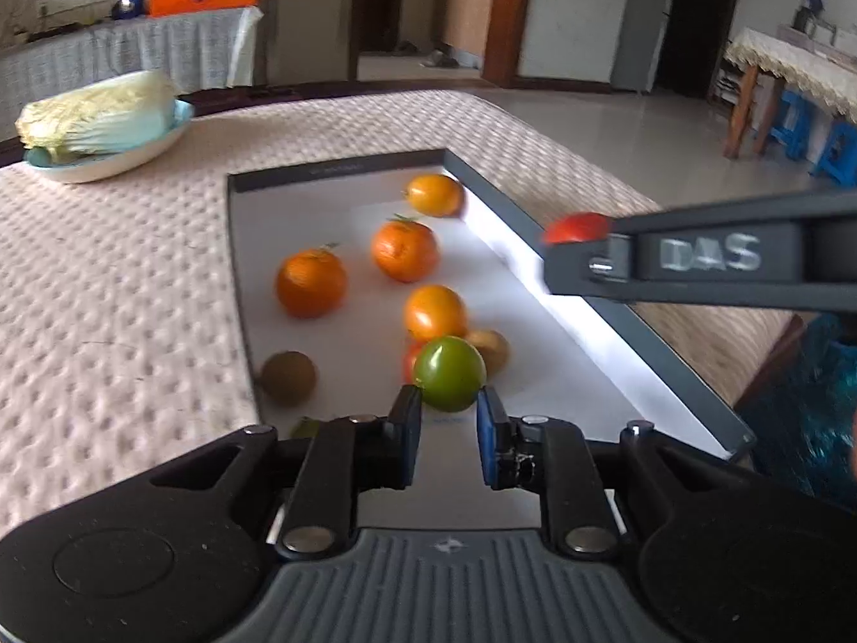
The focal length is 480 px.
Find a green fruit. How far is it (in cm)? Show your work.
Location: (450, 373)
Opposite edges: (430, 405), (467, 341)
Size in the image = √((467 - 430)² + (405 - 341)²) = 74 px
True size ≈ 2.4 cm
Distance = focal length × true size / size in the image = 480 × 2.4 / 74 = 15.6 cm
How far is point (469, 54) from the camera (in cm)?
302.7
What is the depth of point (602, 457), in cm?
9.3
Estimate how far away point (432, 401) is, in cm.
15.6
